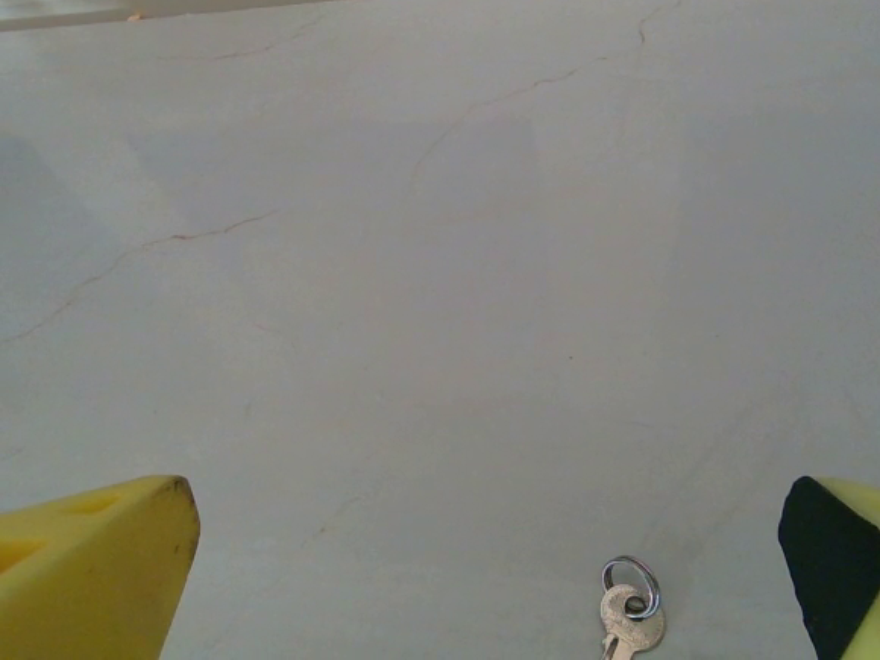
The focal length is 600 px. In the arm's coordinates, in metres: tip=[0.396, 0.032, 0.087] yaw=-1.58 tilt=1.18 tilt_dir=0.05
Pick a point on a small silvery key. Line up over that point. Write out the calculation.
Small silvery key: at (631, 613)
Spot straight below the gripper: (532, 620)
Offset right in the image ≈ 0.025 m
Offset up in the image ≈ 0.000 m
Image right, in the arm's axes = (cos(yaw), sin(yaw)) = (cos(-1.58), sin(-1.58)) = (-0.009, -1.000)
Image up, in the arm's axes = (-sin(yaw), cos(yaw)) = (1.000, -0.009)
Move = offset right × image right + offset up × image up = 0.025 × (-0.009, -1.000) + 0.000 × (1.000, -0.009) = (0.000, -0.025) m
New position = tip + move = (0.396, 0.032) + (0.000, -0.025) = (0.396, 0.007) m
Length of the move = √(0.000² + (-0.025)²) = 0.025 m
Lined up to begin with (within 0.02 m)? 0.025 ≥ 0.02, so no
